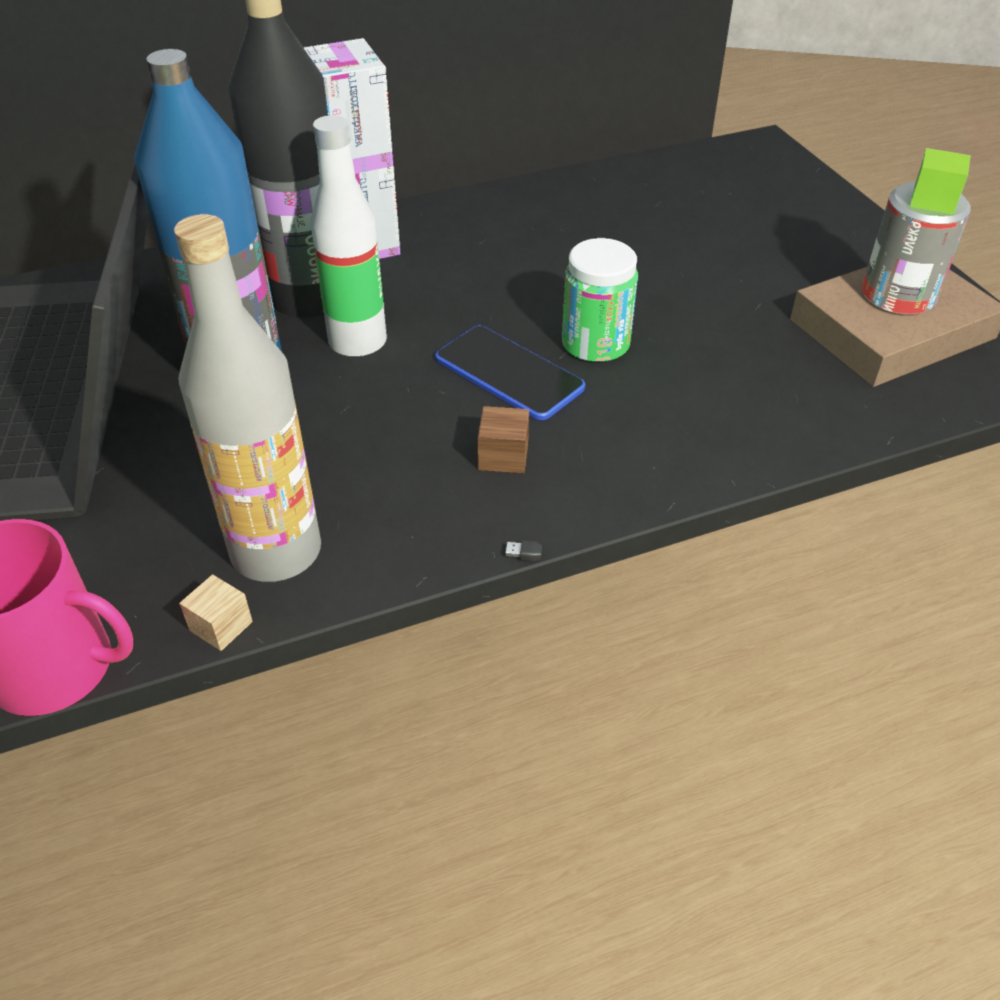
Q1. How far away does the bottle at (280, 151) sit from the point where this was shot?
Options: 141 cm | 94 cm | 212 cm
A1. 94 cm

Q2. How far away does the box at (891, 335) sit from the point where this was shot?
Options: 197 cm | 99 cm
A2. 99 cm

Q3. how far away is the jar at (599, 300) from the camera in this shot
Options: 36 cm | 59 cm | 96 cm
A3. 96 cm

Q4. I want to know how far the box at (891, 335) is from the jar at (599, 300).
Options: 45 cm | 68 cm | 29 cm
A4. 29 cm

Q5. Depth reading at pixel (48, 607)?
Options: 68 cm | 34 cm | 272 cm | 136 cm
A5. 68 cm

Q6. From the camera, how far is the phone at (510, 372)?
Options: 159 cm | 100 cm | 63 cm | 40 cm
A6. 100 cm

